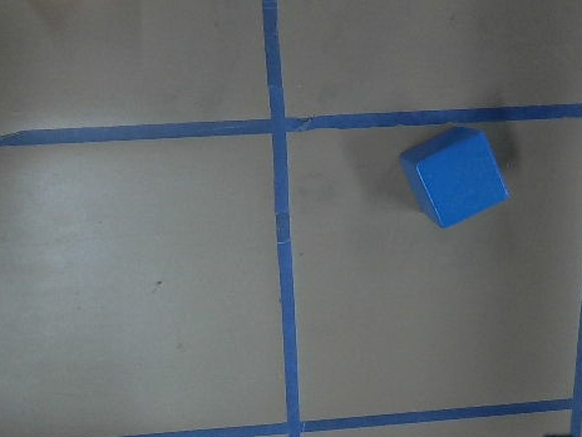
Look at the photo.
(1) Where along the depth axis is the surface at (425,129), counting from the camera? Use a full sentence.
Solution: The camera is separated from the surface at (425,129) by 0.416 m.
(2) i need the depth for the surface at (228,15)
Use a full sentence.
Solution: The surface at (228,15) is at a depth of 0.395 m.
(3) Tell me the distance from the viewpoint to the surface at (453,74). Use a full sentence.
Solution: The surface at (453,74) appears at a camera distance of 0.409 m.
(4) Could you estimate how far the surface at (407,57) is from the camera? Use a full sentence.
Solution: From the lens, the surface at (407,57) is about 0.405 m away.
